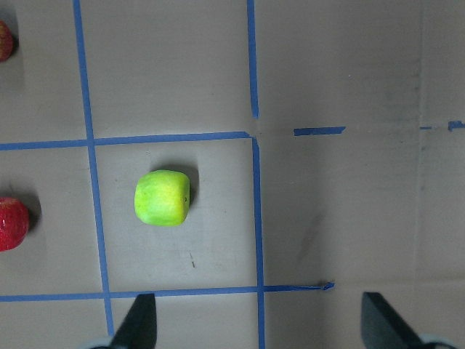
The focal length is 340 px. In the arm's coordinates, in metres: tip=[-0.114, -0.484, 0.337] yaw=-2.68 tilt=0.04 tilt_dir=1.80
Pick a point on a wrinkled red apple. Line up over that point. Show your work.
Wrinkled red apple: at (11, 224)
Where the gripper would land: (245, 181)
Gap right in the picture ≈ -0.321 m
Gap up in the picture ≈ -0.050 m
Picture right, in the arm's axes = (cos(yaw), sin(yaw)) = (cos(-2.68), sin(-2.68)) = (-0.895, -0.445)
Picture up, in the arm's axes = (-sin(yaw), cos(yaw)) = (0.445, -0.895)
Move = gap right * picture right + gap up * picture up = -0.321 * (-0.895, -0.445) + (-0.050) * (0.445, -0.895) = (0.265, 0.188) m
Goal = tip + move = (-0.114, -0.484) + (0.265, 0.188) = (0.151, -0.296) m
Length of the move = sqrt(0.265^2 + 0.188^2) = 0.325 m
Lined up to begin with (within 0.02 m)? 0.325 >= 0.02, so no
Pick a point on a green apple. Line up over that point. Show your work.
Green apple: at (163, 198)
Where the gripper would land: (245, 181)
Gap right in the picture ≈ -0.107 m
Gap up in the picture ≈ -0.011 m
Picture right, in the arm's axes = (cos(yaw), sin(yaw)) = (cos(-2.68), sin(-2.68)) = (-0.895, -0.445)
Picture up, in the arm's axes = (-sin(yaw), cos(yaw)) = (0.445, -0.895)
Move = gap right * picture right + gap up * picture up = -0.107 * (-0.895, -0.445) + (-0.011) * (0.445, -0.895) = (0.091, 0.057) m
Goal = tip + move = (-0.114, -0.484) + (0.091, 0.057) = (-0.023, -0.427) m
Length of the move = sqrt(0.091^2 + 0.057^2) = 0.107 m
Lined up to begin with (within 0.02 m)? 0.107 >= 0.02, so no
